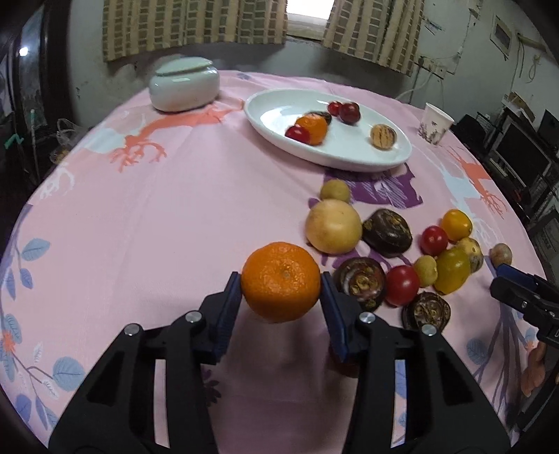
1. For this image, determine the depth of point (352, 83).
88.9 centimeters.
2. I want the one farther from the camera, point (283, 193) or point (198, 298).
Point (283, 193).
3. Point (311, 361) is less than 9 centimeters from camera, true? Return a boolean.
False
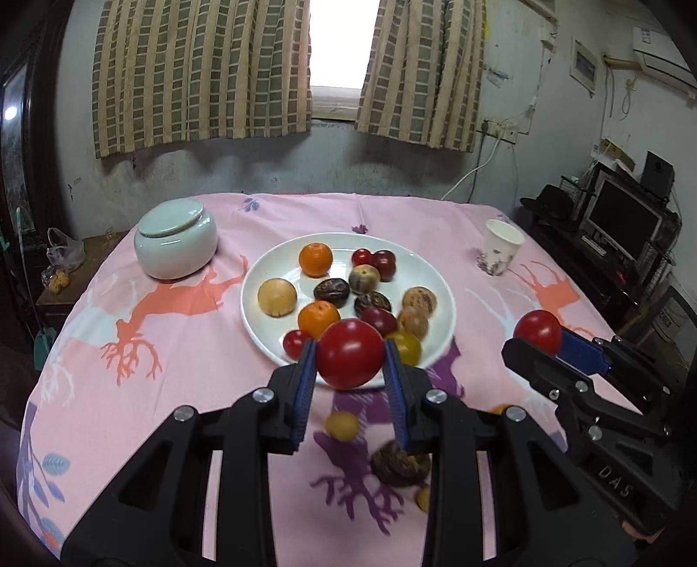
4. For this image, determine the depth of point (207, 388).
21.8 centimeters.
5. I want the one farther from the camera, point (439, 326) or point (208, 143).
Point (208, 143).
6. Point (286, 113) is less than 50 centimeters from camera, true? Return a boolean.
False
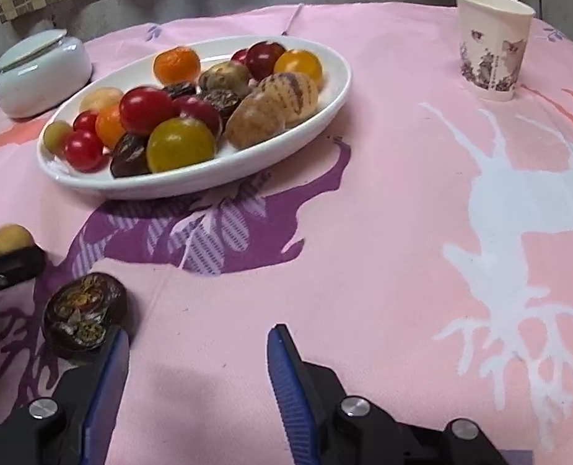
7. For this image, determine the depth of point (332, 86).
27.1 centimeters.
8. I want the one farther from the camera, point (163, 145) or point (507, 70).
Point (507, 70).
9. Point (194, 169) is less than 40 centimeters from camera, true? Return a boolean.
True
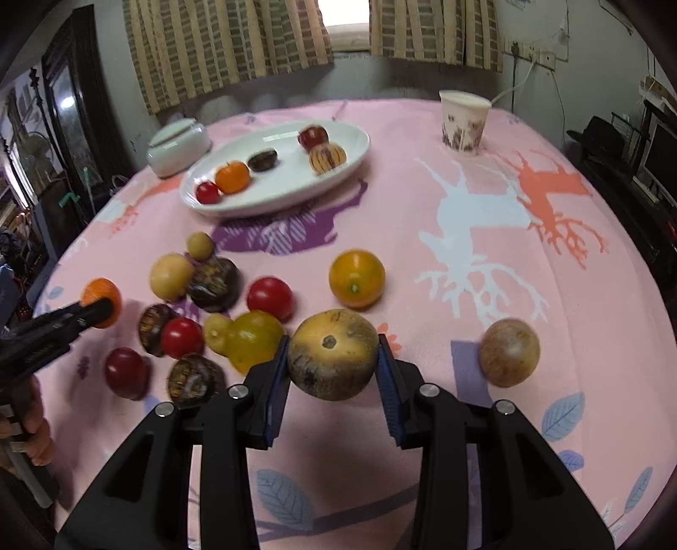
10. For this image, determine the depth of point (141, 190).
39.7 centimeters.
11. I want the one farther from the camera, point (269, 173) or point (328, 206).
Point (269, 173).
12. Point (332, 435) is less than 30 centimeters from camera, true? Return a boolean.
True
